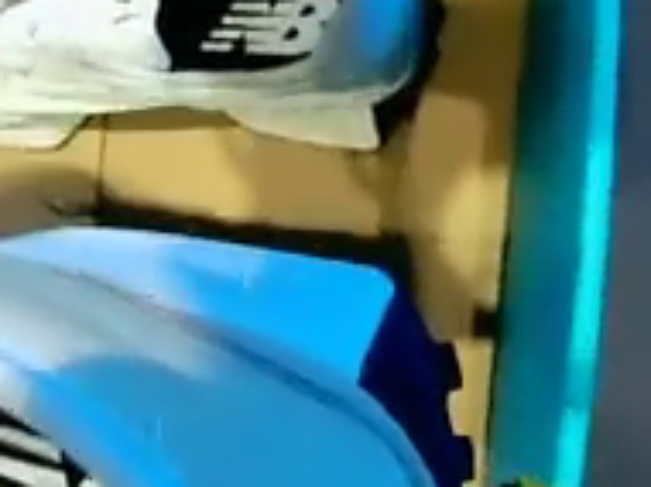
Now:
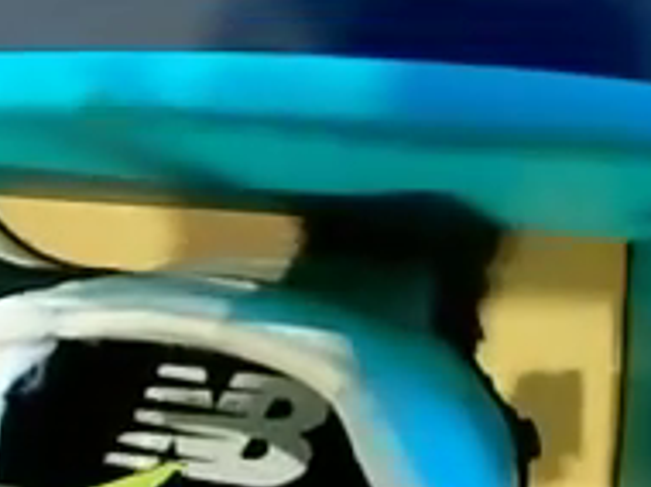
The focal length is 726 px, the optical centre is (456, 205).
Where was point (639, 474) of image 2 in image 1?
[527, 97]
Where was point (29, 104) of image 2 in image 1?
out of view
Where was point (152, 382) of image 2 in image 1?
out of view
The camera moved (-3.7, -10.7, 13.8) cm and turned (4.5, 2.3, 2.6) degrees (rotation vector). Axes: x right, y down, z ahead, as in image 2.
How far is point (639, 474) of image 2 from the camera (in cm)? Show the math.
Match in image 1: (527, 97)
Lens distortion: too large to triangulate
Depth by eye ≈ 20.5 cm
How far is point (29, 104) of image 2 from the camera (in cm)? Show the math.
Match in image 1: out of view, so can't triangulate
Depth by eye ≈ 8.3 cm
